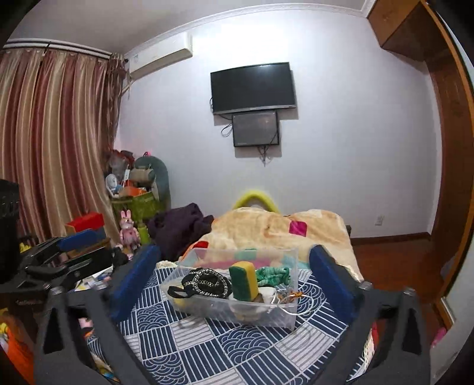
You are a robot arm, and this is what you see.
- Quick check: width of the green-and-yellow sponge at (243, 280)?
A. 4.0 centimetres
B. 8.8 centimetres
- A
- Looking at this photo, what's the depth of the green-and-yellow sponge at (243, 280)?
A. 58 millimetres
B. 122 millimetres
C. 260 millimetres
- C
